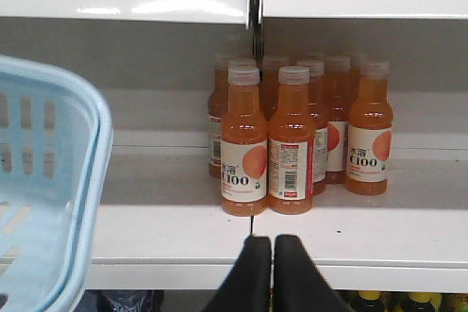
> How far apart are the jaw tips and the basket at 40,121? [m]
~0.290 meters
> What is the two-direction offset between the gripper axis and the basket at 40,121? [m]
0.168 meters to the left, then 0.032 meters down
